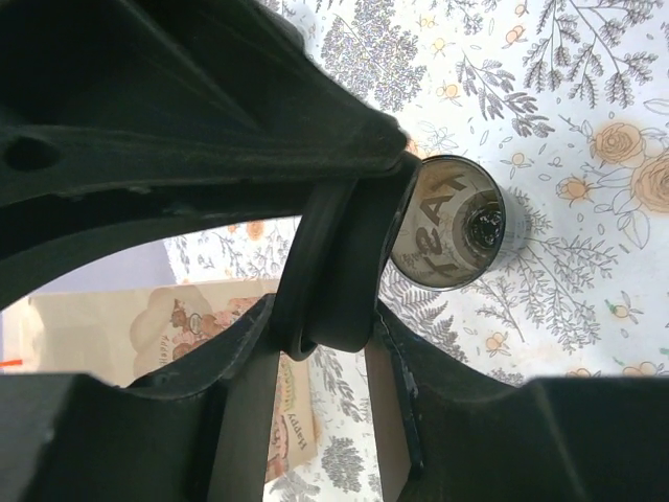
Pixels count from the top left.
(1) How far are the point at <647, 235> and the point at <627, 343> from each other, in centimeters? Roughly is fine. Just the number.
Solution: 7
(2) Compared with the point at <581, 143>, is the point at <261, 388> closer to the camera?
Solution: Yes
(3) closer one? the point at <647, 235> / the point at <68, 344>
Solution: point at <647, 235>
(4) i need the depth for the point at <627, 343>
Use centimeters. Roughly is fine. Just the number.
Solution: 27
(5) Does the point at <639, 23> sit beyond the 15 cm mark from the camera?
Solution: Yes
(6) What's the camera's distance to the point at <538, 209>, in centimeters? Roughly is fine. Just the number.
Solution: 31
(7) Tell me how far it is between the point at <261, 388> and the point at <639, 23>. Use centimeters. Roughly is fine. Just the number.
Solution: 33
